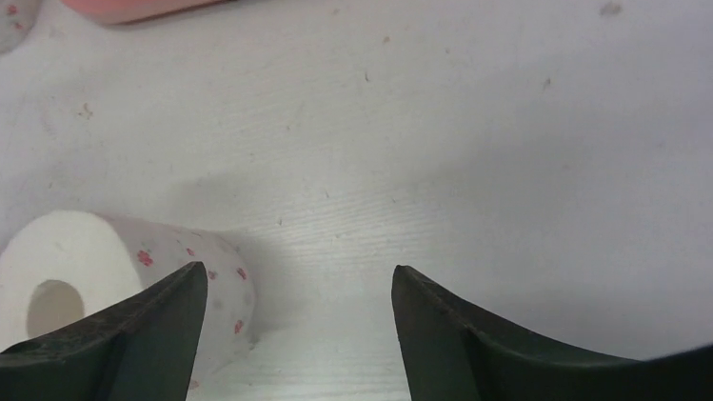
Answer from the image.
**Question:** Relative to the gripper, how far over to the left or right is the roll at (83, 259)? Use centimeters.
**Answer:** Approximately 10.6 centimetres to the left.

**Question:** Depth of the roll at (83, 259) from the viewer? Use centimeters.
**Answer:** Roughly 20.1 centimetres from the viewpoint.

